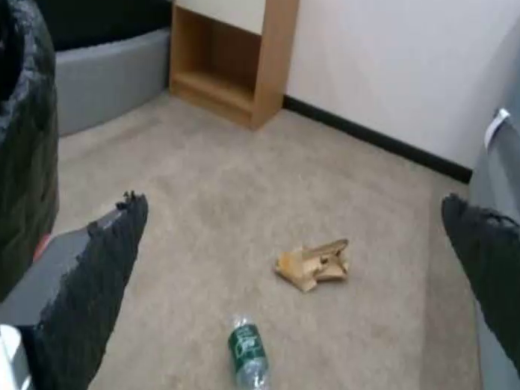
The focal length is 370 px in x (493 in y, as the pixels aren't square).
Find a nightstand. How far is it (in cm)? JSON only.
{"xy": [234, 5], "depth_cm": 130.7}
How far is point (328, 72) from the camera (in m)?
1.570
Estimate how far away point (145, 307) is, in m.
0.711
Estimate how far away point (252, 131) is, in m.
1.430
